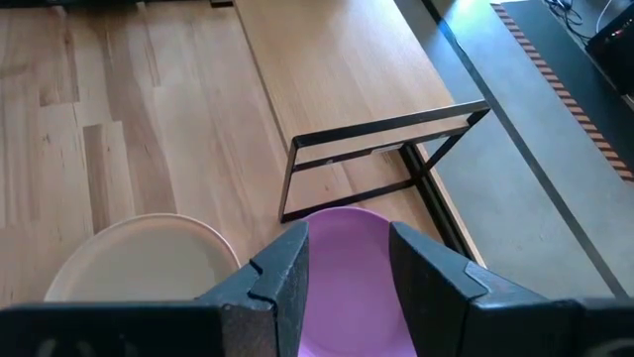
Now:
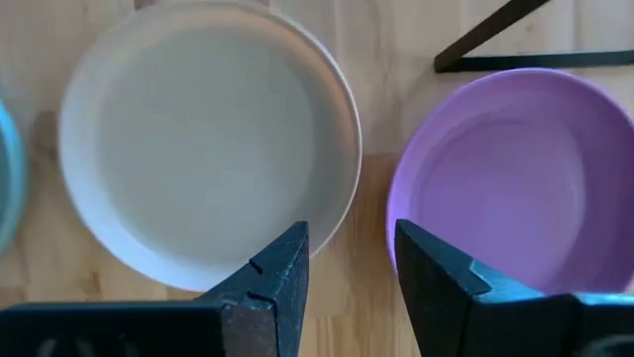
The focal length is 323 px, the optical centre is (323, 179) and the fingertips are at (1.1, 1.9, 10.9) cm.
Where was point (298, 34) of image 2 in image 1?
[196, 223]
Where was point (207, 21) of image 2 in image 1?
[140, 229]
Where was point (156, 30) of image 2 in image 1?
[107, 241]
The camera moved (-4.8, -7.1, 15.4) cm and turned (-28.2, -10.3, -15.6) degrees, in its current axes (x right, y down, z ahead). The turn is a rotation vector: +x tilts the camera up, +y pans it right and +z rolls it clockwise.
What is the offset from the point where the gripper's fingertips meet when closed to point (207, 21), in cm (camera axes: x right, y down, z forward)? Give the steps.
Same point in image 1: (140, 229)
Lens distortion: small
Without the rotation = (140, 229) rotated by (28.2, 10.3, 15.6) degrees = (215, 24)
Shift in x = 215 - 207 = 8 px, too small to triangulate
Depth ≈ 20.7 cm
Right of the camera = (x - centre x) · depth / focal length = (207 - 323) · 20.7 / 323 = -7.4 cm
Down from the camera = (y - centre y) · depth / focal length = (21 - 179) · 20.7 / 323 = -10.1 cm
Offset = (right, down, depth) - fingertips = (-7.4, -10.1, 20.7) - (1.1, 1.9, 10.9) = (-8.5, -12.0, 9.8) cm
If I closed now, would that point be between the fingertips? no
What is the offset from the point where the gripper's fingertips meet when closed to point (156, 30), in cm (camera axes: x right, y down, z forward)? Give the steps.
Same point in image 1: (107, 241)
Lens distortion: small
Without the rotation = (107, 241) rotated by (28.2, 10.3, 15.6) degrees = (185, 29)
Shift in x = 185 - 156 = 29 px
Pixels from centre = 185 - 323 = -138 px
Depth = (focal length · move right - pixels from centre · move ahead) / shift = (323 · (-4.8) - (-138) · 15.4) / 29 = (-1550.4 - (-2125.2)) / 29 = 574.8 / 29 = 19.8 cm
Right of the camera ≈ -10.4 cm
Down from the camera ≈ -9.2 cm
Offset = (right, down, depth) - fingertips = (-10.4, -9.2, 19.8) - (1.1, 1.9, 10.9) = (-11.5, -11.1, 8.9) cm
If I closed now, would that point be between the fingertips? no
